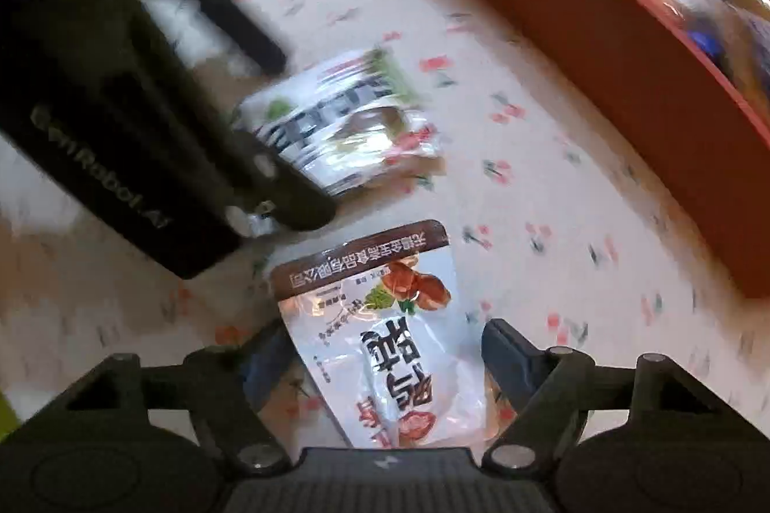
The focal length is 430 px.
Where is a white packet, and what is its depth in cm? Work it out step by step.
Position in the image: (374, 316)
Edges: (312, 375), (466, 322)
Size in the image = sqrt((466 - 312)^2 + (375 - 322)^2) = 163 px
Actual size ≈ 5.8 cm
Depth = focal length * actual size / size in the image = 430 * 5.8 / 163 = 15.3 cm
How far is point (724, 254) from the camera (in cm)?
15.0
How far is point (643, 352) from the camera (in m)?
0.149
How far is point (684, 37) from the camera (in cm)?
11.2
